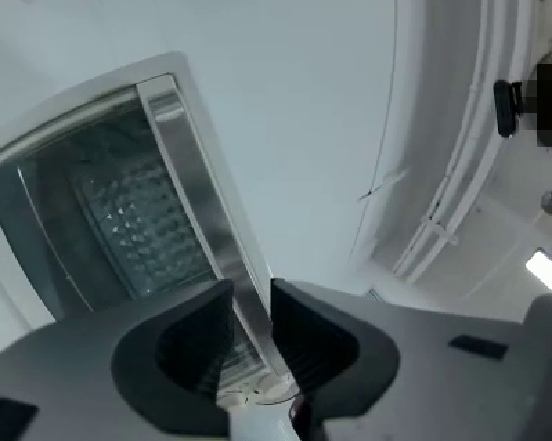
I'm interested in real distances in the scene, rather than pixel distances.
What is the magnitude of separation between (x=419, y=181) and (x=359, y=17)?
2084mm

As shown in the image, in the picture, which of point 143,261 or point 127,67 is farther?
point 143,261

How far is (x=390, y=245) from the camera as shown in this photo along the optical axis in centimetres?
274.8

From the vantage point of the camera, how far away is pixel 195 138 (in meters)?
0.151

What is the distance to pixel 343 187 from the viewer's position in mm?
1259

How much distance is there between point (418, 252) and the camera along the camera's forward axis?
207.5cm

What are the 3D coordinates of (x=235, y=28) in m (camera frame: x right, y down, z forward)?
(-0.099, -0.541, 0.430)

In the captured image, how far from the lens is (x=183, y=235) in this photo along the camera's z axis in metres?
0.408

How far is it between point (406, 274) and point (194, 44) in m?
2.897

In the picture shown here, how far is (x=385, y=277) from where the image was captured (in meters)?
2.473

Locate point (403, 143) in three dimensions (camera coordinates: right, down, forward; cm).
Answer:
(101.1, -56.3, 145.7)

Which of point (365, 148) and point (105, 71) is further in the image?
point (365, 148)

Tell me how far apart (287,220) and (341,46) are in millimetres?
858

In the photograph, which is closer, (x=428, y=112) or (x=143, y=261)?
(x=143, y=261)

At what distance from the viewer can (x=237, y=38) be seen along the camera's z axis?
0.452 metres

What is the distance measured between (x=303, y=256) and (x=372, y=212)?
780mm

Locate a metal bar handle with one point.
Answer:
(197, 188)

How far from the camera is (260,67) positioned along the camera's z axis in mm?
548
